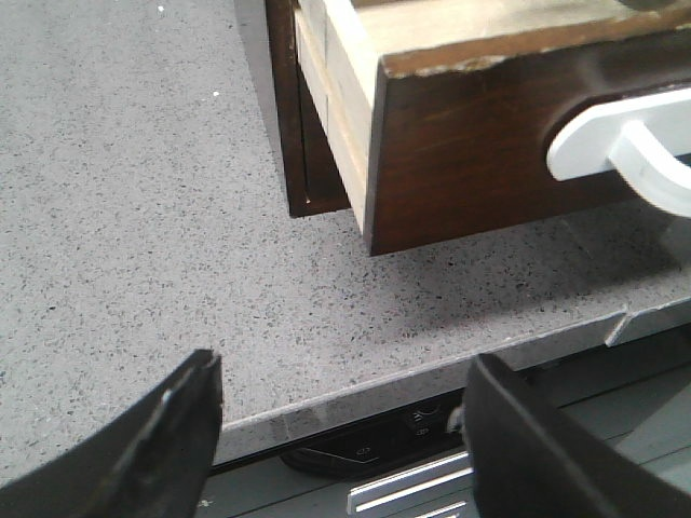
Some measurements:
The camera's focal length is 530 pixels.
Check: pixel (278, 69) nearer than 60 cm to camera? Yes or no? Yes
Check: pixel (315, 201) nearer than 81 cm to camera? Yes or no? Yes
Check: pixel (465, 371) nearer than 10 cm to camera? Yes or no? No
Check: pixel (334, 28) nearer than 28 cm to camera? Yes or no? Yes
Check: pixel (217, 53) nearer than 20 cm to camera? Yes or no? No
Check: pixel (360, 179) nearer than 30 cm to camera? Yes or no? Yes
